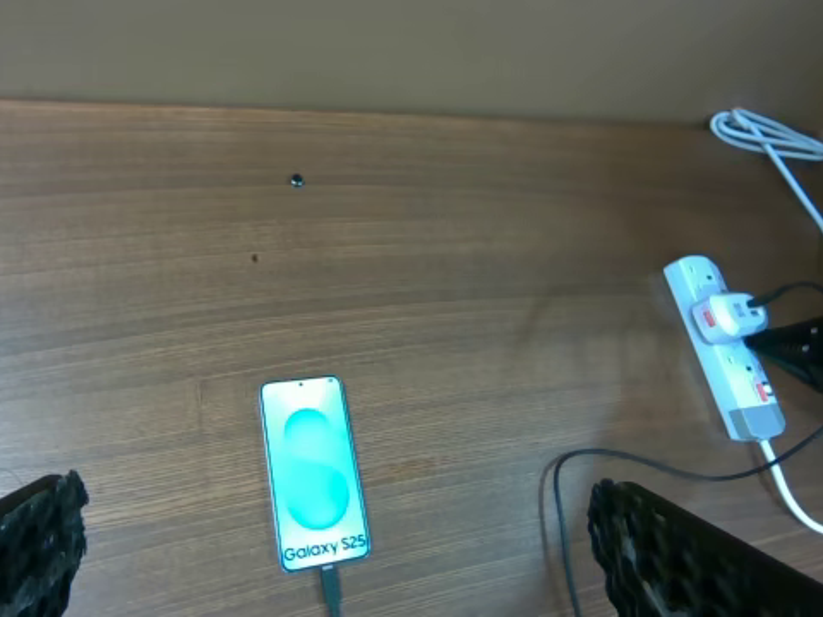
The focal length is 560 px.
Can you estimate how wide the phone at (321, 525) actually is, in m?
Just about 0.071 metres.
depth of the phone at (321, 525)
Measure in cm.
Around 42.6 centimetres.
